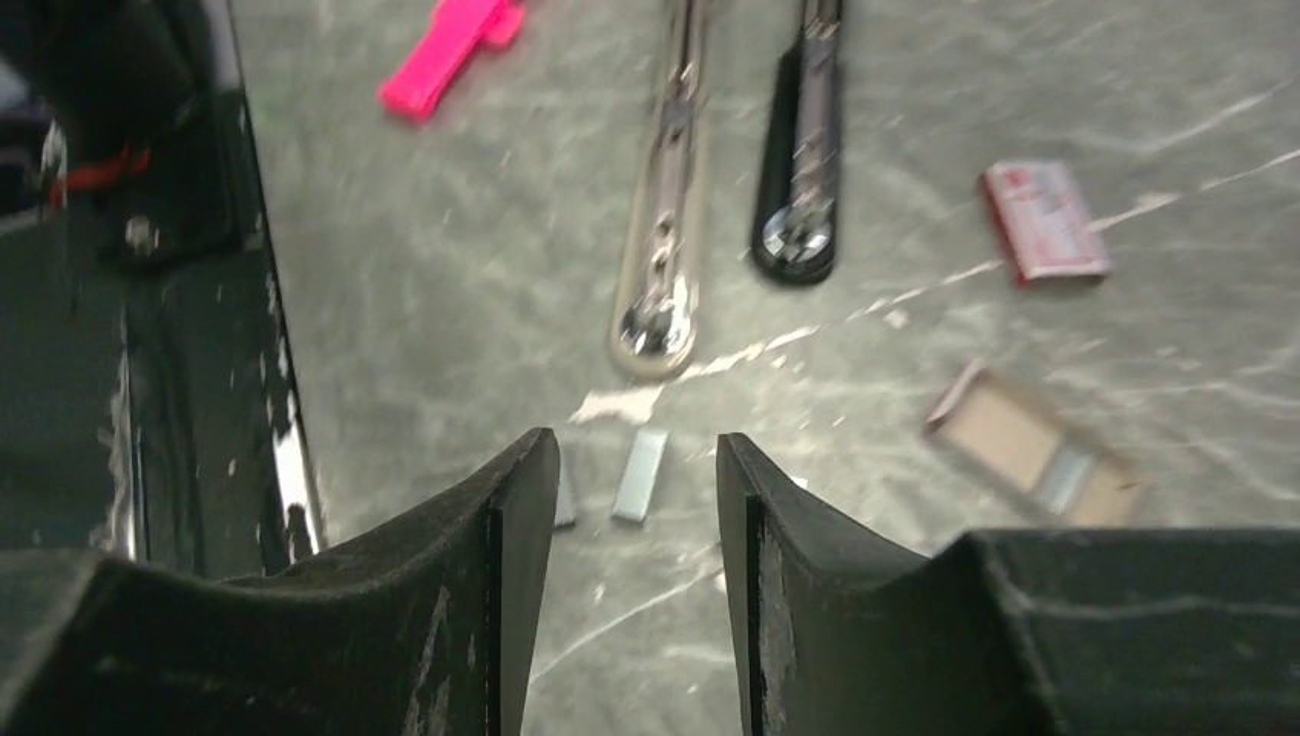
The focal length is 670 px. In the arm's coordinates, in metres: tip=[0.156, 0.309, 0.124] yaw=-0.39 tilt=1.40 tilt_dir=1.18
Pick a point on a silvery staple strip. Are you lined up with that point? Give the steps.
Silvery staple strip: at (652, 437)
Where the gripper would land if lowered vertically: (638, 568)
Gap right in the picture ≈ 0.005 m
Gap up in the picture ≈ 0.049 m
Picture right, in the arm's axes = (cos(yaw), sin(yaw)) = (cos(-0.39), sin(-0.39)) = (0.925, -0.380)
Picture up, in the arm's axes = (-sin(yaw), cos(yaw)) = (0.380, 0.925)
Move = gap right × picture right + gap up × picture up = 0.005 × (0.925, -0.380) + 0.049 × (0.380, 0.925) = (0.023, 0.043) m
Goal = tip + move = (0.156, 0.309) + (0.023, 0.043) = (0.179, 0.352) m
Length of the move = √(0.023² + 0.043²) = 0.049 m
Lined up (within 0.02 m)? 0.049 ≥ 0.02, so no
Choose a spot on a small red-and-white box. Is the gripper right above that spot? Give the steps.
Small red-and-white box: at (1053, 246)
Where the gripper would land if lowered vertically: (638, 568)
Gap right in the picture ≈ 0.191 m
Gap up in the picture ≈ 0.145 m
Picture right, in the arm's axes = (cos(yaw), sin(yaw)) = (cos(-0.39), sin(-0.39)) = (0.925, -0.380)
Picture up, in the arm's axes = (-sin(yaw), cos(yaw)) = (0.380, 0.925)
Move = gap right × picture right + gap up × picture up = 0.191 × (0.925, -0.380) + 0.145 × (0.380, 0.925) = (0.232, 0.062) m
Goal = tip + move = (0.156, 0.309) + (0.232, 0.062) = (0.388, 0.371) m
Length of the move = √(0.232² + 0.062²) = 0.240 m
Lined up (within 0.02 m)? 0.240 ≥ 0.02, so no
